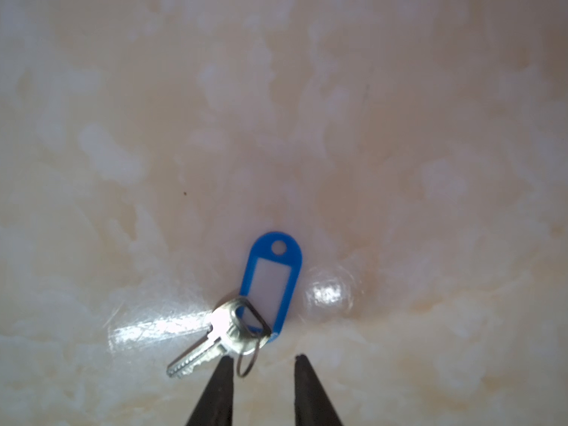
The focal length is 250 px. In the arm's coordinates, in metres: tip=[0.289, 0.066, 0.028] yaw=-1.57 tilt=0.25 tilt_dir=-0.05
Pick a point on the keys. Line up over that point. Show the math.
Keys: pixel (201, 353)
Where the gripper would land: (259, 337)
Offset right in the image ≈ -0.027 m
Offset up in the image ≈ -0.009 m
Image right, in the arm's axes = (cos(yaw), sin(yaw)) = (cos(-1.57), sin(-1.57)) = (0.001, -1.000)
Image up, in the arm's axes = (-sin(yaw), cos(yaw)) = (1.000, 0.001)
Move = offset right × image right + offset up × image up = -0.027 × (0.001, -1.000) + (-0.009) × (1.000, 0.001) = (-0.009, 0.027) m
New position = tip + move = (0.289, 0.066) + (-0.009, 0.027) = (0.280, 0.093) m
Distance to move = √((-0.009)² + 0.027²) = 0.028 m
Lined up before the move (within 0.02 m)? 0.028 ≥ 0.02, so no
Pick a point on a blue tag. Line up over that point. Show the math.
Blue tag: pixel (273, 280)
Where the gripper would land: (259, 337)
Offset right in the image ≈ 0.005 m
Offset up in the image ≈ 0.025 m
Image right, in the arm's axes = (cos(yaw), sin(yaw)) = (cos(-1.57), sin(-1.57)) = (0.001, -1.000)
Image up, in the arm's axes = (-sin(yaw), cos(yaw)) = (1.000, 0.001)
Move = offset right × image right + offset up × image up = 0.005 × (0.001, -1.000) + 0.025 × (1.000, 0.001) = (0.025, -0.005) m
New position = tip + move = (0.289, 0.066) + (0.025, -0.005) = (0.314, 0.061) m
Distance to move = √(0.025² + (-0.005)²) = 0.025 m
Lined up before the move (within 0.02 m)? 0.025 ≥ 0.02, so no
